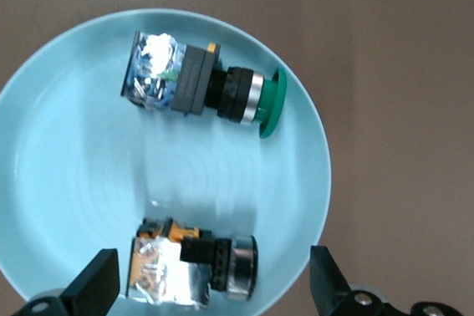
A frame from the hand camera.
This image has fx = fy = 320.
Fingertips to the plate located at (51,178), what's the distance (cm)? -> 10.1
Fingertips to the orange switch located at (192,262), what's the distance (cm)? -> 1.6
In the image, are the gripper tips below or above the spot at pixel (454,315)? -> above
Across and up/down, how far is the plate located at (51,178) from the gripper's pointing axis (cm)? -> 9.3 left, then 3.5 up
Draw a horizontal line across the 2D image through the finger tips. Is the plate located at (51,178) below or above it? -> above
